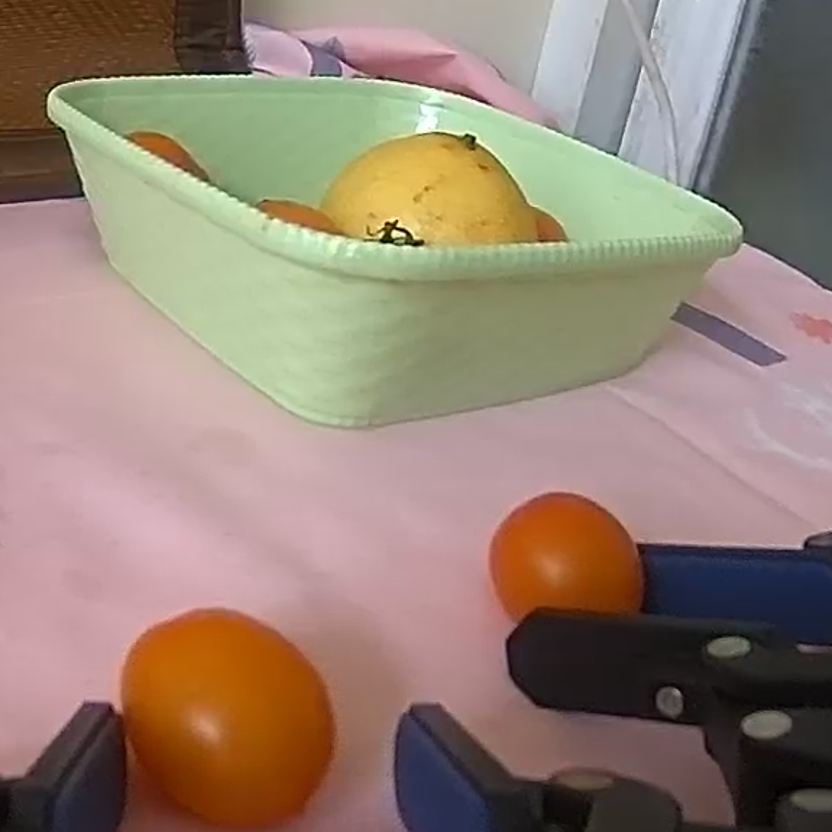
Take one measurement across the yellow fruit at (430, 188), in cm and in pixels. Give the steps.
Real size ≈ 5.2 cm
Endpoints: (330, 188), (518, 188)
Size in the image = 518 - 330 = 188 px
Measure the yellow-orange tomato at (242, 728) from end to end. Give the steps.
Real size ≈ 3.4 cm
Endpoints: (129, 653), (320, 780)
Size in the image = √((320 - 129)² + (780 - 653)²) = 229 px
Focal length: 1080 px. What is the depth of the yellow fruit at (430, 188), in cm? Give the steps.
Depth = focal length · real size / size in the image = 1080 · 5.2 / 188 = 29.9 cm
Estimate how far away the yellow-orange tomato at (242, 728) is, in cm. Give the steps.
Depth = focal length · real size / size in the image = 1080 · 3.4 / 229 = 16.0 cm
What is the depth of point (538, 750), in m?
0.183
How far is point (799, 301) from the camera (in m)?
0.419
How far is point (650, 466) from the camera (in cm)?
27.4
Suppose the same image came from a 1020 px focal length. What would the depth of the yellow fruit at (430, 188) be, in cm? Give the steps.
Depth = focal length · real size / size in the image = 1020 · 5.2 / 188 = 28.2 cm
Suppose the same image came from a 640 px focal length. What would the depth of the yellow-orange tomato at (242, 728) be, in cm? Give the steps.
Depth = focal length · real size / size in the image = 640 · 3.4 / 229 = 9.5 cm
